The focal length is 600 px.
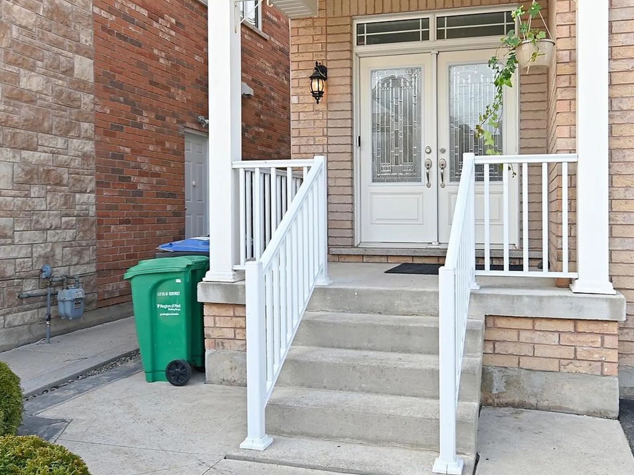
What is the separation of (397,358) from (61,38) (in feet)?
16.3

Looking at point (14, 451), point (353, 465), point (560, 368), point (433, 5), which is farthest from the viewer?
point (433, 5)

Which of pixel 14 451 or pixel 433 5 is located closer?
pixel 14 451

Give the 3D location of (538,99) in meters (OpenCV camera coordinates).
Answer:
(2.01, -1.25, 5.26)

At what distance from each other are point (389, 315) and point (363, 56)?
9.80 ft

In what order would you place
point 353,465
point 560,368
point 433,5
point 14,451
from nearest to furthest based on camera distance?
1. point 14,451
2. point 353,465
3. point 560,368
4. point 433,5

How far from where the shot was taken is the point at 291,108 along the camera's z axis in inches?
232

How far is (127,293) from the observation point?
24.3 feet

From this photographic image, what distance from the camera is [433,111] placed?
561 cm

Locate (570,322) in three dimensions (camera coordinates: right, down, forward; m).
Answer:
(1.59, 0.53, 3.66)

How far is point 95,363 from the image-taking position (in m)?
5.17

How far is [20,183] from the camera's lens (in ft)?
19.3

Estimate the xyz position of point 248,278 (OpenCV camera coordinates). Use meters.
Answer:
(-0.36, 0.22, 3.27)

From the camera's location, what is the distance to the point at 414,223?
5.74m

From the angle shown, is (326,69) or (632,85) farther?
(326,69)

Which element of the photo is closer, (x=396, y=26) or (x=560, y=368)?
(x=560, y=368)

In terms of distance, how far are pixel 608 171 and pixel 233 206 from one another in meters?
2.57

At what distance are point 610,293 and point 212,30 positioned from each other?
10.6ft

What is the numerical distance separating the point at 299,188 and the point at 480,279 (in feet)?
4.75

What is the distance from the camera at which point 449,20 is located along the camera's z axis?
5564mm

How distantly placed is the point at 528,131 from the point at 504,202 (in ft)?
6.05

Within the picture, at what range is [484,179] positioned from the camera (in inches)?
159

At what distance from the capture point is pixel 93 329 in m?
6.59
